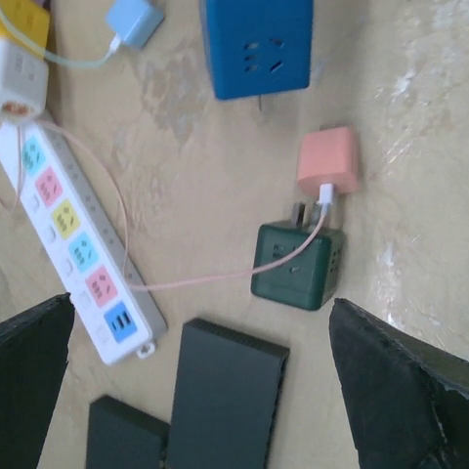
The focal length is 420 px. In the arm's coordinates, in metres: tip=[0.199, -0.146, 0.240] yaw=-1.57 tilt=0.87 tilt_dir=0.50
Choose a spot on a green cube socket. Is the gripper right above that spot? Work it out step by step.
Green cube socket: pixel (297, 266)
Going straight down, the gripper lands at: (332, 249)
Offset right in the image ≈ -0.022 m
Offset up in the image ≈ -0.012 m
Image right, in the arm's axes = (cos(yaw), sin(yaw)) = (cos(-1.57), sin(-1.57)) = (0.001, -1.000)
Image up, in the arm's axes = (-sin(yaw), cos(yaw)) = (1.000, 0.001)
Move = offset right × image right + offset up × image up = -0.022 × (0.001, -1.000) + (-0.012) × (1.000, 0.001) = (-0.012, 0.022) m
Target = tip + move = (0.199, -0.146) + (-0.012, 0.022) = (0.187, -0.124) m
Distance to move = √((-0.012)² + 0.022²) = 0.025 m
Lined up (within 0.02 m)? 0.025 ≥ 0.02, so no
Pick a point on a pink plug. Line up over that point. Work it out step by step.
Pink plug: pixel (328, 161)
Going straight down, the gripper lands at: (332, 249)
Offset right in the image ≈ -0.007 m
Offset up in the image ≈ 0.064 m
Image right, in the arm's axes = (cos(yaw), sin(yaw)) = (cos(-1.57), sin(-1.57)) = (0.001, -1.000)
Image up, in the arm's axes = (-sin(yaw), cos(yaw)) = (1.000, 0.001)
Move = offset right × image right + offset up × image up = -0.007 × (0.001, -1.000) + 0.064 × (1.000, 0.001) = (0.064, 0.007) m
Target = tip + move = (0.199, -0.146) + (0.064, 0.007) = (0.263, -0.139) m
Distance to move = √(0.064² + 0.007²) = 0.064 m
Lined up before moving (within 0.02 m)? 0.064 ≥ 0.02, so no
